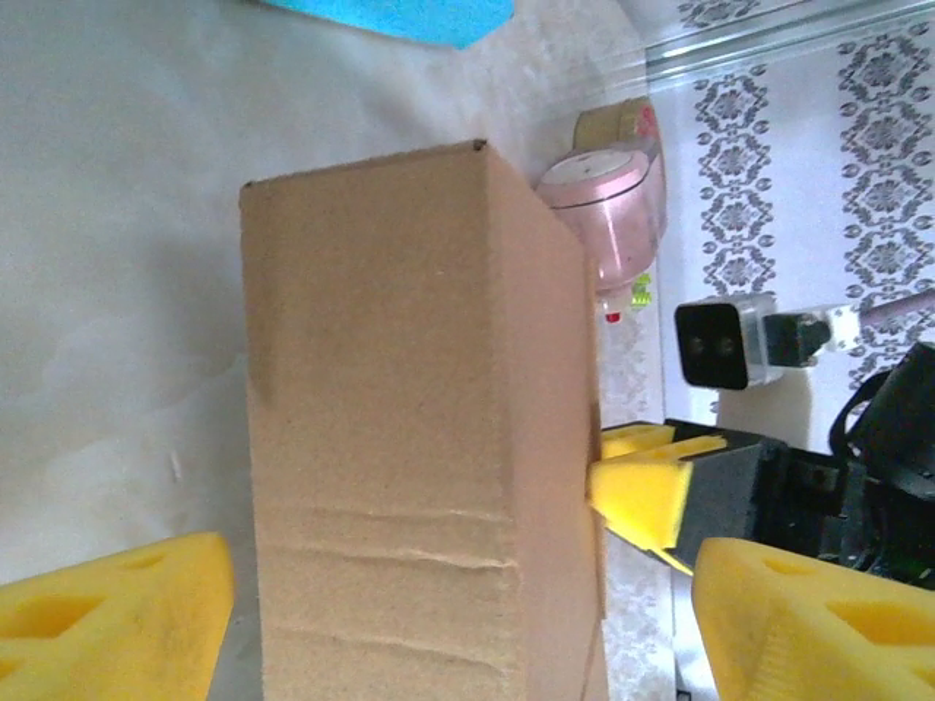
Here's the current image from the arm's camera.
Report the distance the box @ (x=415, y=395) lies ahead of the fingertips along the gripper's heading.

1.8 centimetres

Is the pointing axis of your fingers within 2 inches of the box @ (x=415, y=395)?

Yep

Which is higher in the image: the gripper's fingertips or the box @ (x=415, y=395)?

The box @ (x=415, y=395)

